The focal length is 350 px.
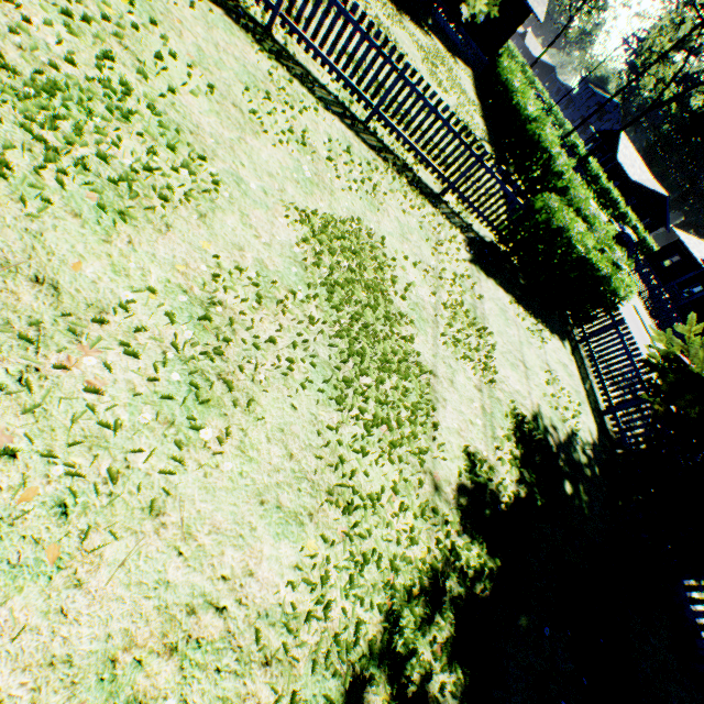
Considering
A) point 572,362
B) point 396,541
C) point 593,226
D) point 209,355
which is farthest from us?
point 593,226

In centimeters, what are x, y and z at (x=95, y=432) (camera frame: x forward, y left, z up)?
(236, 172, -54)

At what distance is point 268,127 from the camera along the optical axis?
5.40 metres

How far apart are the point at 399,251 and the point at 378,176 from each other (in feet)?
6.58

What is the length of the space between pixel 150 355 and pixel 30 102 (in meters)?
2.60

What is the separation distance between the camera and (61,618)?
1903 millimetres

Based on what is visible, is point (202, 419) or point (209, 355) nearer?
point (202, 419)

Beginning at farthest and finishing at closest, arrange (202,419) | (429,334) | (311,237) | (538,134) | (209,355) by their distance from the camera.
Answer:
(538,134) → (429,334) → (311,237) → (209,355) → (202,419)

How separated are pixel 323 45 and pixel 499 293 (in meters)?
6.45

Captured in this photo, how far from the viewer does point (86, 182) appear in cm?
306

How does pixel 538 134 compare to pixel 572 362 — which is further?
pixel 538 134

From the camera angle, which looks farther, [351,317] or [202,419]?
[351,317]

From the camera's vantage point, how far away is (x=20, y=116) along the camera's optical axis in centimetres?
303

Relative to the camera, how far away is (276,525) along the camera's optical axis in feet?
9.26

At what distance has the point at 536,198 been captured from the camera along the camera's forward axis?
869 cm

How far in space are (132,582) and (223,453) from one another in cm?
95

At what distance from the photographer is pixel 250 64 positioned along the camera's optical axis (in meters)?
5.92

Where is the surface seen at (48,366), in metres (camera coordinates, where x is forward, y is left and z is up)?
(2.37, 2.04, -0.10)

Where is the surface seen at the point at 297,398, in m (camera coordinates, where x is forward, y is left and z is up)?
(3.49, 0.54, -0.46)

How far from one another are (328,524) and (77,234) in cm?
321

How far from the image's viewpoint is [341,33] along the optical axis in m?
6.92

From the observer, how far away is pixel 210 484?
2656 mm

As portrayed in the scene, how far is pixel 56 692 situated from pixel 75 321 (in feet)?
7.13
